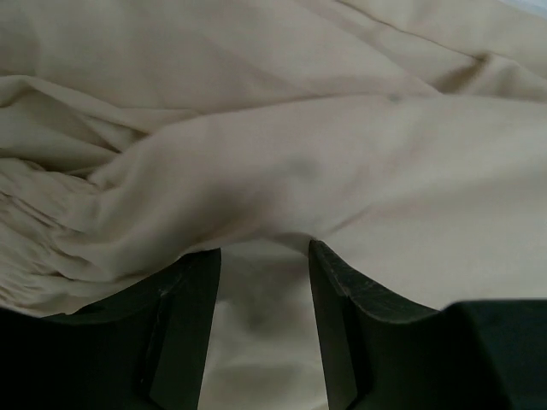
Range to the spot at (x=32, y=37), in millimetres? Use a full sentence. Seen from the camera, the spot at (x=32, y=37) lies at a depth of 115 mm.
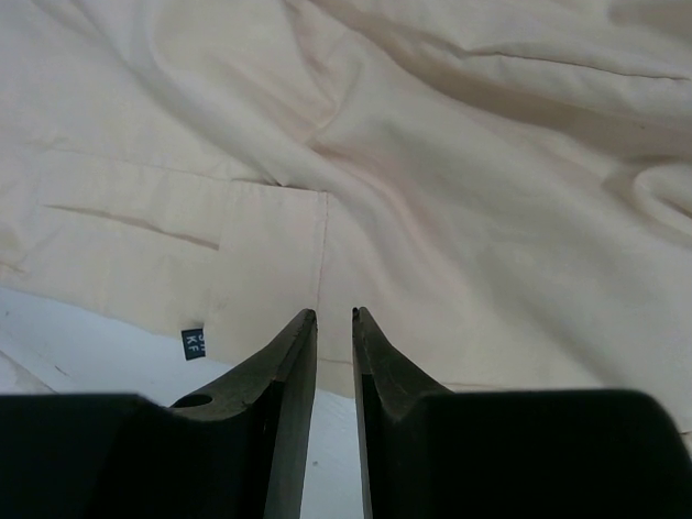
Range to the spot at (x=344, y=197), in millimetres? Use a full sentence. Seen from the camera, the spot at (x=344, y=197) lies at a depth of 226 mm.
